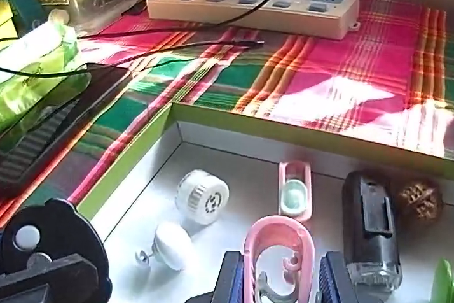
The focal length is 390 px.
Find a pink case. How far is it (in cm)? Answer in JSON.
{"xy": [297, 188], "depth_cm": 20.8}
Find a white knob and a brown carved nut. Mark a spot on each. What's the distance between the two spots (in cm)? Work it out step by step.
White knob: pixel (170, 244), depth ≈ 18.7 cm
Brown carved nut: pixel (423, 200), depth ≈ 19.5 cm
Gap across the image ≈ 13.1 cm
Depth gap = 19.5 − 18.7 = 0.8 cm
Total distance = √(gap across the image² + depth gap²) = √(13.1² + 0.8²) = 13.1 cm
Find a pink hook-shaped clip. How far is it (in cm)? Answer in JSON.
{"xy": [280, 228], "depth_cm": 12.1}
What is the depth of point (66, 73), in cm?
31.9
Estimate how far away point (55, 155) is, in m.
0.278
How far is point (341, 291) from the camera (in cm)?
9.6
